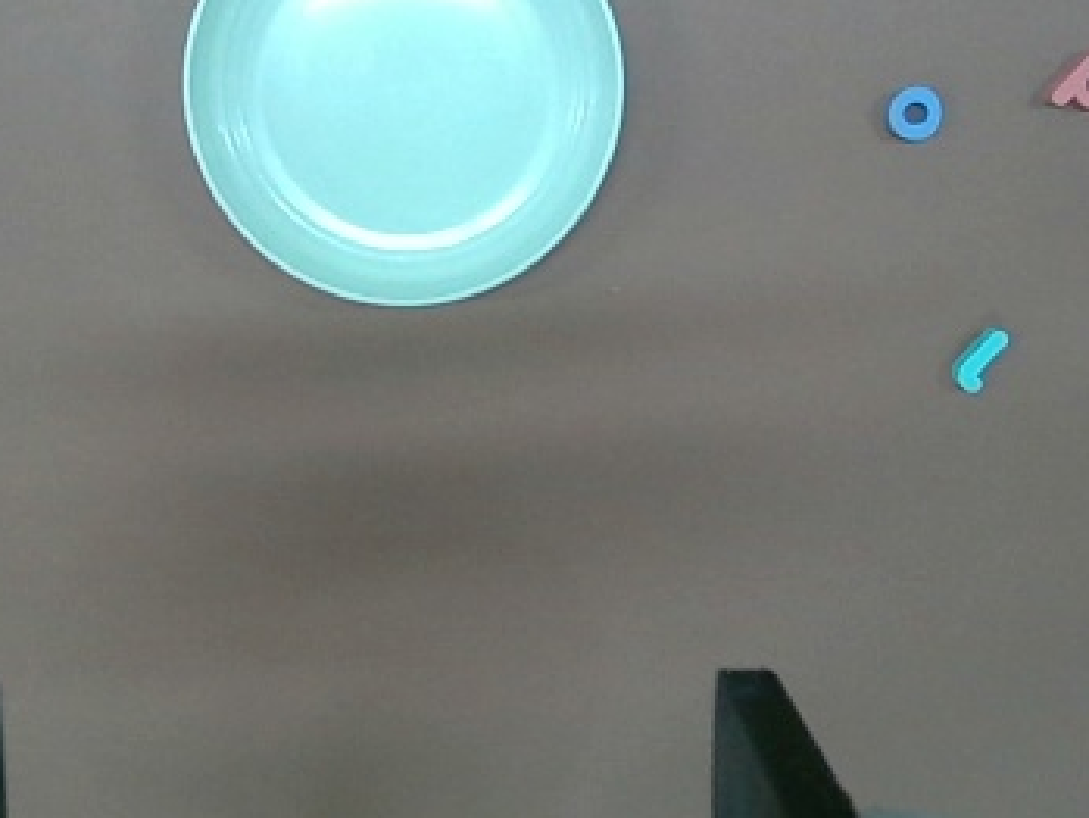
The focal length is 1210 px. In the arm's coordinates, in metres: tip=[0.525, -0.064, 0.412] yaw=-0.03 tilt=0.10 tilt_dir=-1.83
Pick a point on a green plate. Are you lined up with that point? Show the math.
Green plate: pixel (404, 54)
Going straight down, the gripper lands at: (436, 204)
Gap right in the picture ~ -0.014 m
Gap up in the picture ~ 0.070 m
Picture right, in the arm's axes = (cos(yaw), sin(yaw)) = (cos(-0.03), sin(-0.03)) = (1.000, -0.030)
Picture up, in the arm's axes = (-sin(yaw), cos(yaw)) = (0.030, 1.000)
Move = gap right * picture right + gap up * picture up = -0.014 * (1.000, -0.030) + 0.070 * (0.030, 1.000) = (-0.012, 0.070) m
Goal = tip + move = (0.525, -0.064) + (-0.012, 0.070) = (0.513, 0.006) m
Distance to move = sqrt((-0.012)**2 + 0.070**2) = 0.071 m
Lined up (within 0.02 m)? 0.071 >= 0.02, so no
